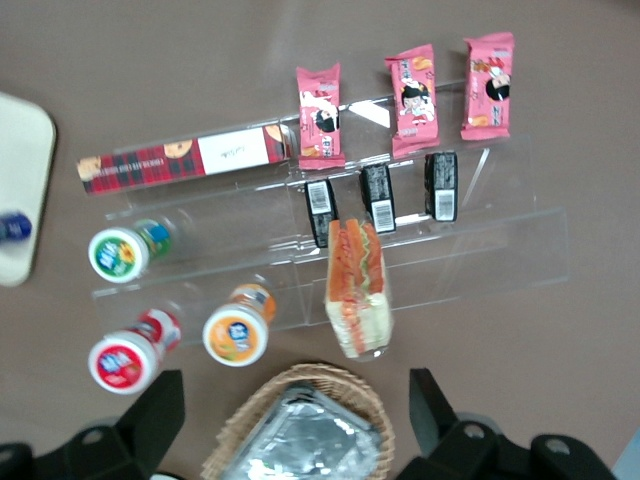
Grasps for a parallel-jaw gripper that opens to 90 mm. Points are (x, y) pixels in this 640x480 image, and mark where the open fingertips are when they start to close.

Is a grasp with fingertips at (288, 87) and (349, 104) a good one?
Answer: Yes

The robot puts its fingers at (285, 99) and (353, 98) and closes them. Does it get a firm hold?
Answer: Yes

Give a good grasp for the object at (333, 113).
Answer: [[293, 96], [345, 109]]

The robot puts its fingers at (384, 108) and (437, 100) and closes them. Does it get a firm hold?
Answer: Yes

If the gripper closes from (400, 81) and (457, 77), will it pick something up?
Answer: No

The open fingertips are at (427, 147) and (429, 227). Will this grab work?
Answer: Yes

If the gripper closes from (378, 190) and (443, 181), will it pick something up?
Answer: No

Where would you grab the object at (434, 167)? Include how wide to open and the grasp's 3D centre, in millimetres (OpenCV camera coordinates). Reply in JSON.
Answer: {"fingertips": [[415, 187], [459, 186]], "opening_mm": 49, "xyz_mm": [126, -59, 428]}

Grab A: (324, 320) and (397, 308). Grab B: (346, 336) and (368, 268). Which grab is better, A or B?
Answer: A

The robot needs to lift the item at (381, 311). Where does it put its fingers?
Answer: [[318, 318], [402, 308]]

